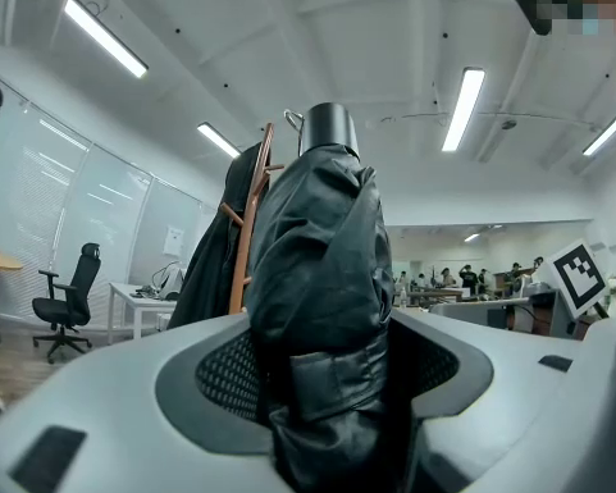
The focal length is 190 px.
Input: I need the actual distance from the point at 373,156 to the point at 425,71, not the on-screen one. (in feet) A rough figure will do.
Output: 7
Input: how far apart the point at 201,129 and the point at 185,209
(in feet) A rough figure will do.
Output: 6
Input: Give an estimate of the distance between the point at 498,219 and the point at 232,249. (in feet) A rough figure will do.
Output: 15
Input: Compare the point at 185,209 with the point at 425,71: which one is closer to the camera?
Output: point at 425,71
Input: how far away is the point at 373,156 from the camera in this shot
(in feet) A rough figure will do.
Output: 12
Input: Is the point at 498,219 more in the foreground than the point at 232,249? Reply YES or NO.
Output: NO.
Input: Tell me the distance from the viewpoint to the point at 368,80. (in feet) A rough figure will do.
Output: 7
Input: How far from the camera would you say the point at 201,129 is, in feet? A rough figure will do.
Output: 8
